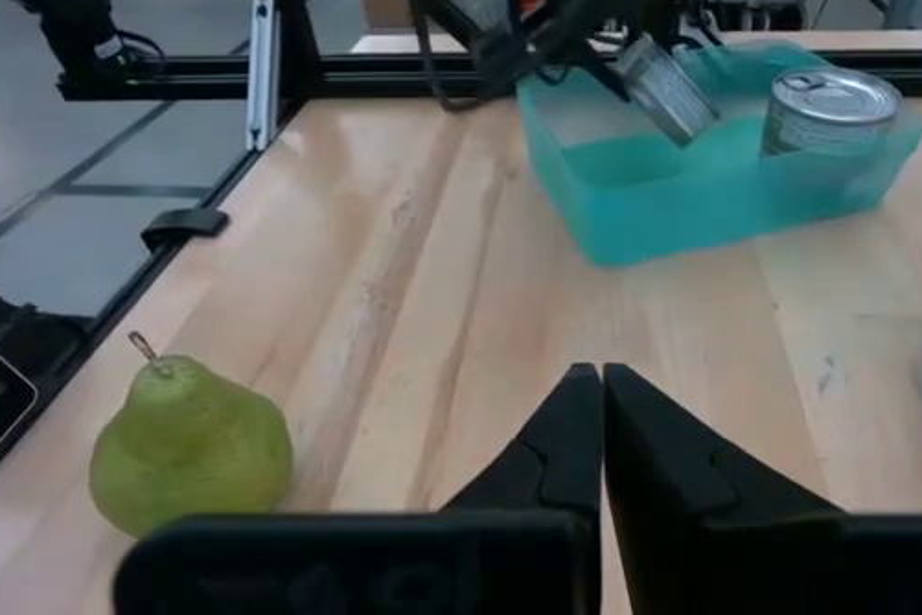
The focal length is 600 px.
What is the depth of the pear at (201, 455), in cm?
24.3
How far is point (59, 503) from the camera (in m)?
0.290
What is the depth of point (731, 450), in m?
0.071
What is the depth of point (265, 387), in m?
0.340
